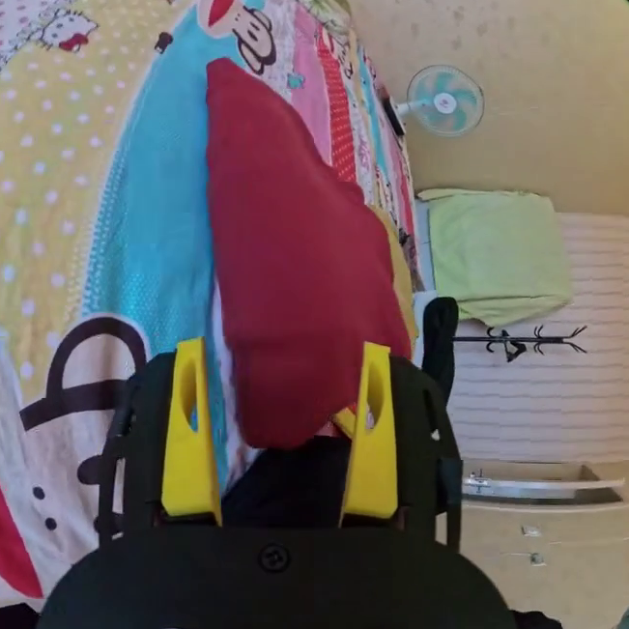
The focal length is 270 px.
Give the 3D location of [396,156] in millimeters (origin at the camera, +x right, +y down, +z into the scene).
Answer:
(379, -716, 1109)

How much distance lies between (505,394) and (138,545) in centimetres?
271.9

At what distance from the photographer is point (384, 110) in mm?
1124

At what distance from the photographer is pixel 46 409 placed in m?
0.093

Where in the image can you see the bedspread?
(13,259)

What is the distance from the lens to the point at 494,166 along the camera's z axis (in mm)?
1737

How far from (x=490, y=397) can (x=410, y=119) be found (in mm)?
2212

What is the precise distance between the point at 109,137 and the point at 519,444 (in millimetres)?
2957

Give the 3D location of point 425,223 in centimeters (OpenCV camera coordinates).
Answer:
(92.8, -76.4, 214.1)

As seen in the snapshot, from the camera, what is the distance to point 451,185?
206.4 centimetres

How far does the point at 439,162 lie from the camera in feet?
6.037

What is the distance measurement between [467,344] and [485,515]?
1.441 meters

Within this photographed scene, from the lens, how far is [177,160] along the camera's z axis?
0.183 m

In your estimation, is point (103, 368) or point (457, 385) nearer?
point (103, 368)

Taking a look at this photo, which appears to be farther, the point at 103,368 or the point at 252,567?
the point at 103,368

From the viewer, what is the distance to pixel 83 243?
122mm

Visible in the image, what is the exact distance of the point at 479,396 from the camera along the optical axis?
2136 millimetres
